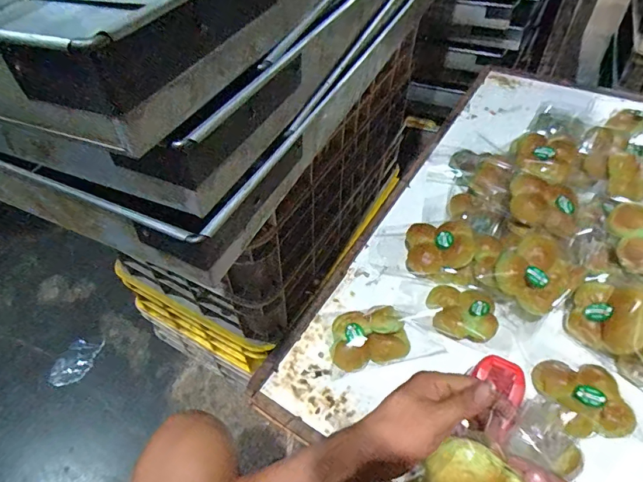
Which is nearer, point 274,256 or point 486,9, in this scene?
point 274,256

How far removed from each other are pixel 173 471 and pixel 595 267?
72.5 cm

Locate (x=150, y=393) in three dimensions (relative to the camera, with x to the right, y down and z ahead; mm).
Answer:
(-394, 351, 940)

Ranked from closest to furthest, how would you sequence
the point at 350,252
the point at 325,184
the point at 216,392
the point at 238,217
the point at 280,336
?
the point at 238,217 → the point at 325,184 → the point at 280,336 → the point at 350,252 → the point at 216,392

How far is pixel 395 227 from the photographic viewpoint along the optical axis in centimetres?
88.9

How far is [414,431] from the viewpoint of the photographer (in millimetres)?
357

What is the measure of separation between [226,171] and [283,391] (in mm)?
473

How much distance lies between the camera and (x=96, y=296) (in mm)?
1111

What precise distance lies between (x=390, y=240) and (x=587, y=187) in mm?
425

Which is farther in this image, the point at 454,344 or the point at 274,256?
the point at 454,344

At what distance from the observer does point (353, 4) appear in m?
0.420

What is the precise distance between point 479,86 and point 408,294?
31.49 inches

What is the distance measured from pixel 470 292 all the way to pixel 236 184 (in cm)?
58.1

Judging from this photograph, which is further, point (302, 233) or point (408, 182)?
point (408, 182)

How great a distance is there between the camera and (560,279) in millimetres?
715

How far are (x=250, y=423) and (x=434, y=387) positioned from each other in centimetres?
62.2

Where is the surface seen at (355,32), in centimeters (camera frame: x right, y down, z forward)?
(3.4, -21.8, 44.5)

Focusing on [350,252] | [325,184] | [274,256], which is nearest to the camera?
[274,256]

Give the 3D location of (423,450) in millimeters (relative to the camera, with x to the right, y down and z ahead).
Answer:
(84, 174, 359)

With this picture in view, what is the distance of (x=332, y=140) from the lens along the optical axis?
2.107 ft

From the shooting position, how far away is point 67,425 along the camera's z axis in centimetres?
89.9

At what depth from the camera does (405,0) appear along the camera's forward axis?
56.9cm

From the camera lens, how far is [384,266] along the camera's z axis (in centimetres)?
83.4
